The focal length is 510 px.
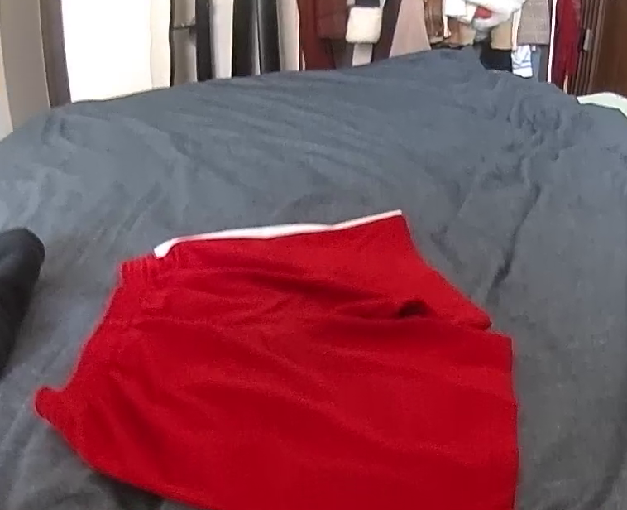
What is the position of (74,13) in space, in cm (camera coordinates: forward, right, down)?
(194.9, -109.2, -114.0)

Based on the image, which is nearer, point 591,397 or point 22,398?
point 591,397

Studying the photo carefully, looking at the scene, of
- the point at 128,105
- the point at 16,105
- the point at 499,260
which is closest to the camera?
the point at 499,260

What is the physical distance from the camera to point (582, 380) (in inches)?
11.95

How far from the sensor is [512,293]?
41.0 centimetres

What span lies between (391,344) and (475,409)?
7.7 centimetres

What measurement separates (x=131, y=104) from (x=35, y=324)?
1139 millimetres

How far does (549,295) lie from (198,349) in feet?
0.93

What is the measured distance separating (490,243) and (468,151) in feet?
1.08

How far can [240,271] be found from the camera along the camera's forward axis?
0.44m

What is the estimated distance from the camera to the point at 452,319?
35.2 centimetres

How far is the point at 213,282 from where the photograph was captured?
429 mm

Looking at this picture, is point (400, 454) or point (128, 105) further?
point (128, 105)

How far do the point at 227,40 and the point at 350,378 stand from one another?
6.503 ft

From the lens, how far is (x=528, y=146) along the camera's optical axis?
815 mm

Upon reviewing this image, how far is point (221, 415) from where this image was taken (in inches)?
11.03

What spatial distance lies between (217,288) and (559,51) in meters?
1.65

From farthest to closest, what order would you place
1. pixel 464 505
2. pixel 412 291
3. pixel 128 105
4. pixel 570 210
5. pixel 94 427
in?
pixel 128 105 → pixel 570 210 → pixel 412 291 → pixel 94 427 → pixel 464 505

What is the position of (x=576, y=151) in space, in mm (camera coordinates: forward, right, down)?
(736, 407, -186)

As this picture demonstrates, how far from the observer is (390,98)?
3.859 feet

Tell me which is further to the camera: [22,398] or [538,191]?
[538,191]

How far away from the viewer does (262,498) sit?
228 mm

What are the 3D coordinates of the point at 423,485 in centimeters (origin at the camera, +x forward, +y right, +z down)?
(23.0, 5.4, 11.3)
